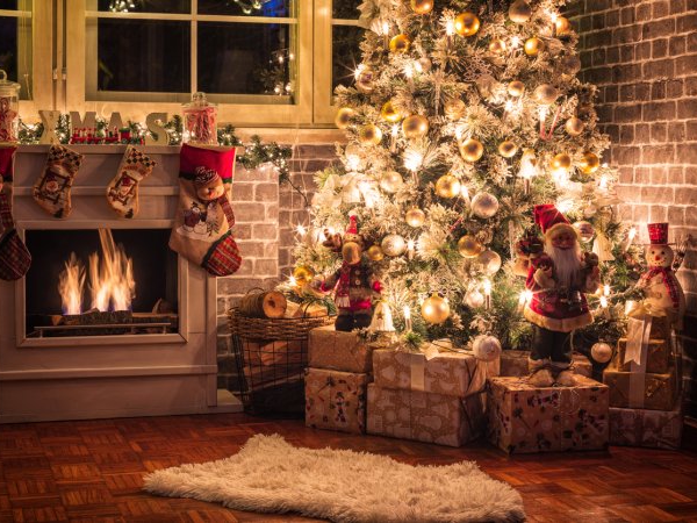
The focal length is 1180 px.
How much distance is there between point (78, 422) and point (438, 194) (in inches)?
76.5

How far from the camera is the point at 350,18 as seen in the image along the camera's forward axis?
245 inches

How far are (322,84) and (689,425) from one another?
8.30 feet

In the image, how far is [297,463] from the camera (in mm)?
4475

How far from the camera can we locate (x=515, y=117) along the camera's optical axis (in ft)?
17.5

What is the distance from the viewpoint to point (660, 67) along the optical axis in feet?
18.7

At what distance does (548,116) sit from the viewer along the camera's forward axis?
18.0 feet

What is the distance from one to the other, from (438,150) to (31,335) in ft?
6.72

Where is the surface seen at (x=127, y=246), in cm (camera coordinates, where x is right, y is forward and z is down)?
(-106, 562, -7)

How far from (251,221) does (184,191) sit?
618mm

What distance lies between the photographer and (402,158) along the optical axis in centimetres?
542

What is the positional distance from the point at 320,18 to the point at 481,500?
3.07 m

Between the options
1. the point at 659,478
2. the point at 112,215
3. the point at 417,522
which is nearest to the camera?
the point at 417,522

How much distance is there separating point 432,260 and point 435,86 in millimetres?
785

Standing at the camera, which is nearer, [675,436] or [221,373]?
[675,436]

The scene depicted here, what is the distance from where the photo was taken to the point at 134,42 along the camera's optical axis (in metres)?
5.98

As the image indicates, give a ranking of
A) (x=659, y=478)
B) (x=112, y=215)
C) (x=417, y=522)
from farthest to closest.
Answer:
1. (x=112, y=215)
2. (x=659, y=478)
3. (x=417, y=522)

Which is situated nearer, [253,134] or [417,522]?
[417,522]

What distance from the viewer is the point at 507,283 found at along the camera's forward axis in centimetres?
531

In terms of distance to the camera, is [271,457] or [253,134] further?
[253,134]

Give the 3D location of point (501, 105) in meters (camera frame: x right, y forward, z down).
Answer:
(0.71, 5.47, -0.73)

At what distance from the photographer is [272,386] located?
5501mm

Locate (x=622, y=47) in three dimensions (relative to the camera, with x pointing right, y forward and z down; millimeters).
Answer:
(1393, 5995, -1091)
